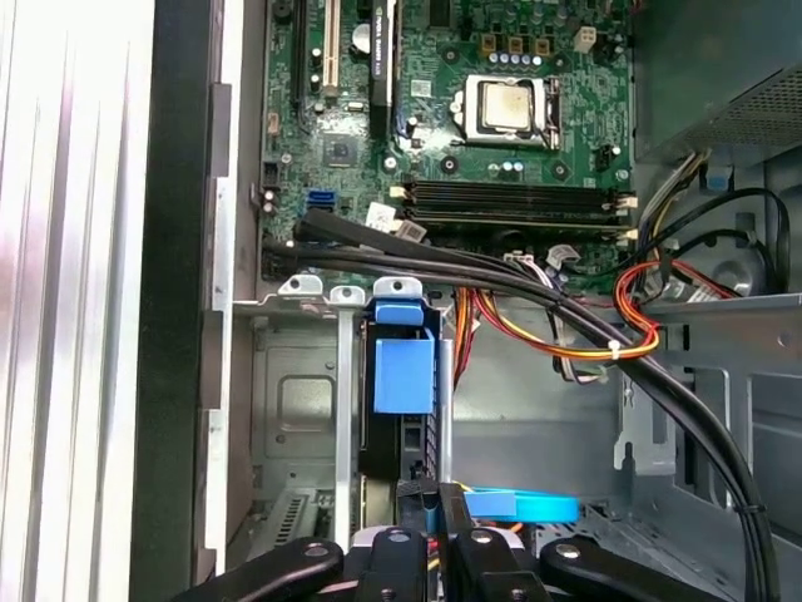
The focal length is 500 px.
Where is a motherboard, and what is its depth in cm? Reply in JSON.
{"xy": [464, 124], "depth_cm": 32.3}
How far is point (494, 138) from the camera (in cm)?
32.3
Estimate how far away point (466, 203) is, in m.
0.318
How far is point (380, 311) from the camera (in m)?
0.171
